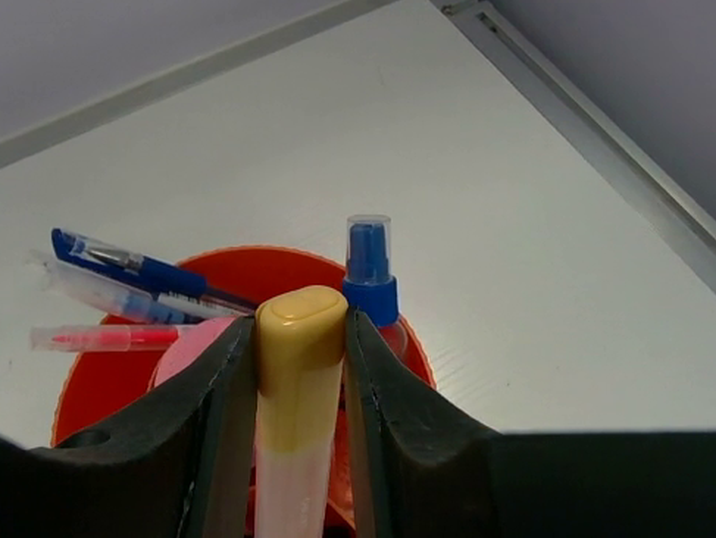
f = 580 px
Prompt: Check whether the distance from the camera to the spot at 260,207 exceeds 600mm.
Options: Yes | No
Response: No

Prompt: Estimate the distance from the camera to the spot at 13,96.
Options: 817mm | 408mm
Response: 408mm

Prompt: Compute the depth of the spot at 180,484 in camera coordinates.
Options: 67mm | 112mm | 40mm | 187mm
Response: 67mm

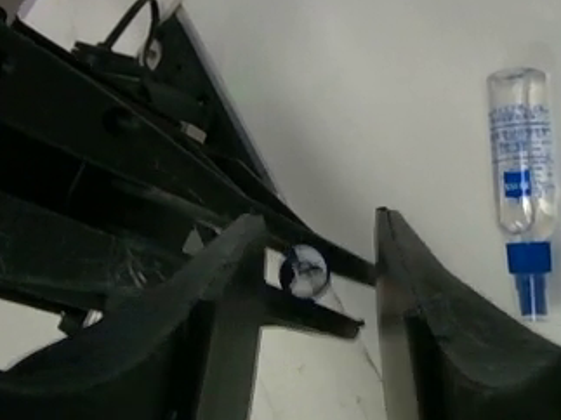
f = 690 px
Prompt: Check whether the distance from the camera to the spot at 358,200 exceeds 1000mm.
Options: Yes | No
Response: No

Prompt: Estimate the distance from the camera to the spot at 261,125.
Options: 507mm | 1054mm
Response: 507mm

Prompt: Compute the depth of the spot at 476,309 in camera coordinates.
Options: 174mm | 90mm
Response: 90mm

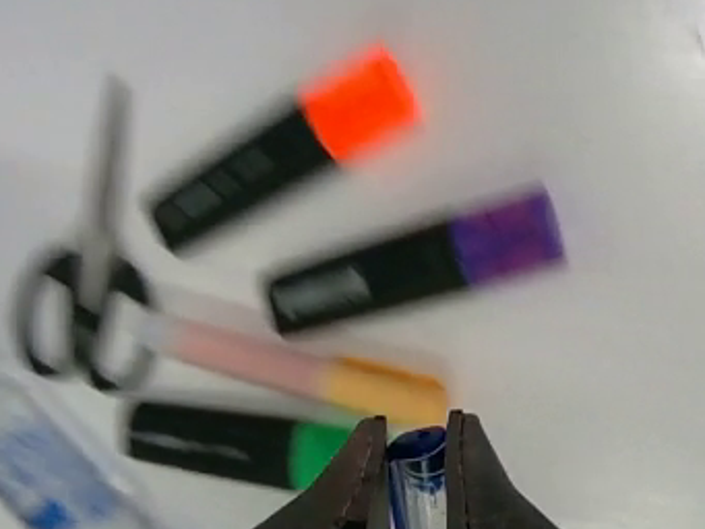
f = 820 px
Prompt: Check whether the distance from the camera to the spot at 592,195 exceeds 350mm.
Options: Yes | No
Response: No

Prompt: Estimate the distance from the camera to the spot at 52,178.
Options: 591mm | 184mm | 330mm | 103mm
Response: 330mm

Prompt: Compute the depth of the spot at 21,15 in camera coordinates.
Options: 609mm | 331mm
Response: 331mm

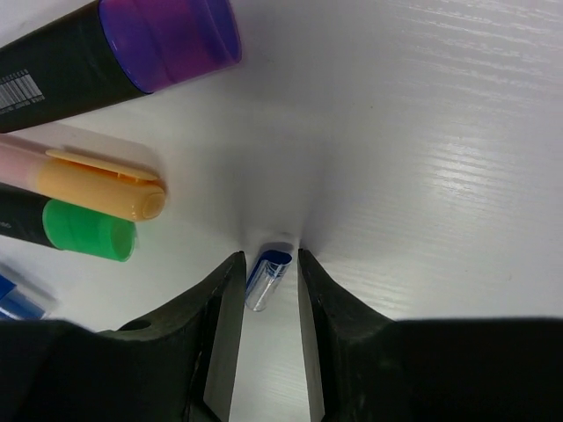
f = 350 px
Prompt: Check whether the distance from the camera to the spot at 309,204 exceeds 60mm.
Options: No | Yes
Response: Yes

Prompt: Estimate the distance from the camera to the spot at 195,76.
Options: 47mm | 104mm | 70mm | 154mm
Response: 104mm

Prompt: Compute the depth of the spot at 471,113 in camera coordinates.
Options: 214mm | 105mm
Response: 105mm

